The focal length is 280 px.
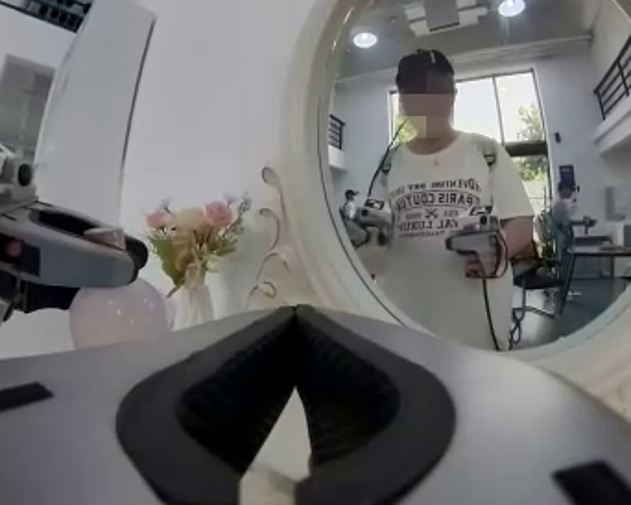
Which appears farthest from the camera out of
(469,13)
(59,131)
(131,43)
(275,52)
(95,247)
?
(131,43)

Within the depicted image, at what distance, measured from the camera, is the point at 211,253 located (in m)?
0.402

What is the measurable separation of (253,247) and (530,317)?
377 millimetres

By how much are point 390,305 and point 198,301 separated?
29.8 centimetres

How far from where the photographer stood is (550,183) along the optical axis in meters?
0.253

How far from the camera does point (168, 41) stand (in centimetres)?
67.3

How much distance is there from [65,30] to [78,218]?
10.886 ft

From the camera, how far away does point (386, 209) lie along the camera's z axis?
351mm

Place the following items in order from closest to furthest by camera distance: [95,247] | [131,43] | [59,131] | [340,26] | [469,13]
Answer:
[95,247] → [469,13] → [340,26] → [59,131] → [131,43]

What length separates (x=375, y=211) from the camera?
0.357 meters

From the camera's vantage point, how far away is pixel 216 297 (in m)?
0.495

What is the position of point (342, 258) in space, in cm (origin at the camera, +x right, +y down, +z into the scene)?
(3.4, 0.9, 36.1)

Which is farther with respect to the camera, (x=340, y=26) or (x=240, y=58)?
(x=240, y=58)

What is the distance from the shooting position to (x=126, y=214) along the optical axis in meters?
0.820

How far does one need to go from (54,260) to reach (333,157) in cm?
33.3

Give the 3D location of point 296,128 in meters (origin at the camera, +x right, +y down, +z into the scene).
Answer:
(-0.026, -0.172, 0.361)

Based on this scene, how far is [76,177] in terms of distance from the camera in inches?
28.35

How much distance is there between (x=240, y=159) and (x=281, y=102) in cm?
12.9

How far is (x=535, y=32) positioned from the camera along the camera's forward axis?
0.735 feet

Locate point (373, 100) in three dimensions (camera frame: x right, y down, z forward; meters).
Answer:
(0.085, -0.207, 0.345)

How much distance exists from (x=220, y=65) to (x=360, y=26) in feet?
1.143

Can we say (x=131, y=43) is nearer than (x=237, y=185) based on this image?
No
